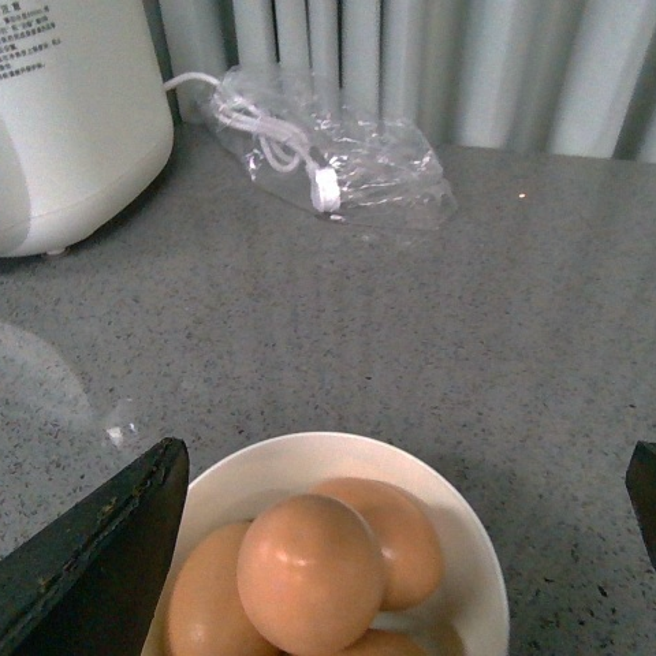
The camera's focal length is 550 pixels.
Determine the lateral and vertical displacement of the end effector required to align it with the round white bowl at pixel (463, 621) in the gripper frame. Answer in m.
0.029 m to the right, 0.104 m down.
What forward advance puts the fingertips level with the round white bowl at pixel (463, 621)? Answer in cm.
Approximately 3.3 cm.
